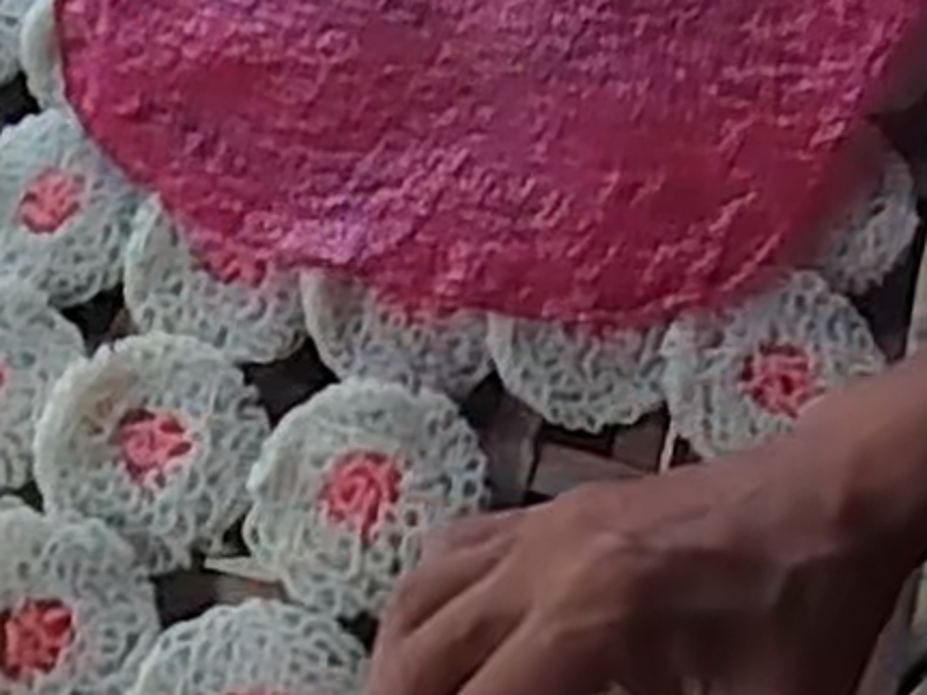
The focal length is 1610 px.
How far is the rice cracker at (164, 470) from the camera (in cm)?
54.0
